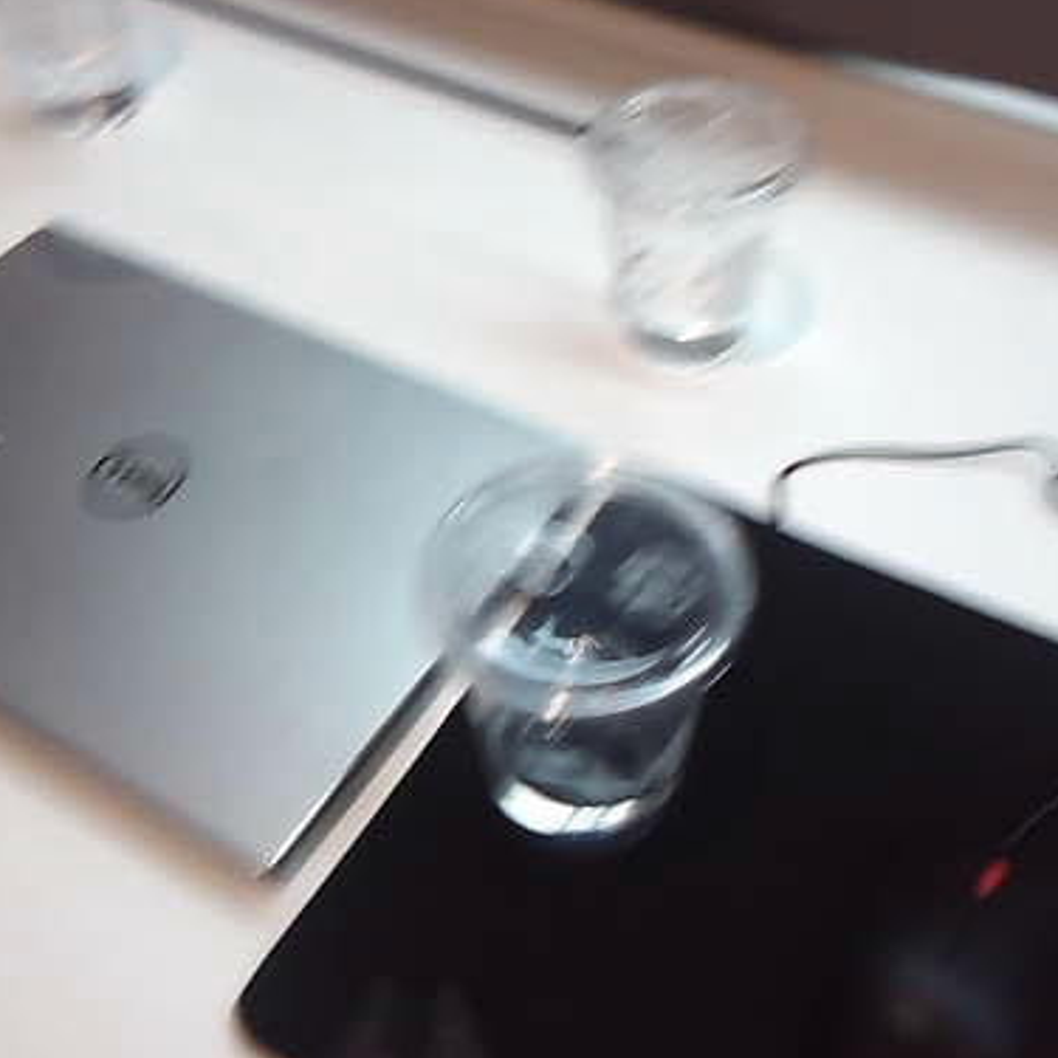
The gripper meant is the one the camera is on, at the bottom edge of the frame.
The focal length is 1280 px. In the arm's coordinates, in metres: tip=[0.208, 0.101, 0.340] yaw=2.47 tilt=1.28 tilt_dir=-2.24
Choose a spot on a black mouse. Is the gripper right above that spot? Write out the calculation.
Black mouse: at (926, 1048)
Going straight down, the gripper lands: below the image
Offset right in the image ≈ 0.119 m
Offset up in the image ≈ 0.109 m
Image right, in the arm's axes = (cos(yaw), sin(yaw)) = (cos(2.47), sin(2.47)) = (-0.783, 0.622)
Image up, in the arm's axes = (-sin(yaw), cos(yaw)) = (-0.622, -0.783)
Move = offset right * image right + offset up * image up = 0.119 * (-0.783, 0.622) + 0.109 * (-0.622, -0.783) = (-0.161, -0.011) m
New position = tip + move = (0.208, 0.101) + (-0.161, -0.011) = (0.047, 0.090) m
Distance to move = sqrt((-0.161)^2 + (-0.011)^2) = 0.161 m
Lined up (within 0.02 m)? 0.161 >= 0.02, so no
